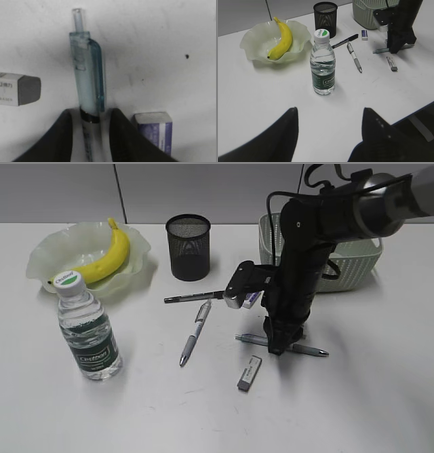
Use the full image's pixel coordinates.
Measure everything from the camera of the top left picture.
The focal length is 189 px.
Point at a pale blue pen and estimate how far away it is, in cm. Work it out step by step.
Position in the image: (88, 101)
Edges: (77, 89), (105, 85)
Span in the image = √((105 - 77)² + (89 - 85)²) = 28 px
Physical span ≈ 1.6 cm
Depth = focal length × physical span / span in the image = 189 × 1.6 / 28 = 10.8 cm
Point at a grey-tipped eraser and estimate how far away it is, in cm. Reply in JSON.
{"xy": [3, 86], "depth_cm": 10.2}
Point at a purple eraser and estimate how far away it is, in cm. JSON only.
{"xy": [155, 129], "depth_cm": 10.7}
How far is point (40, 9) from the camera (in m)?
0.096
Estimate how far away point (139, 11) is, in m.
0.095
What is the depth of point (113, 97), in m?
0.113
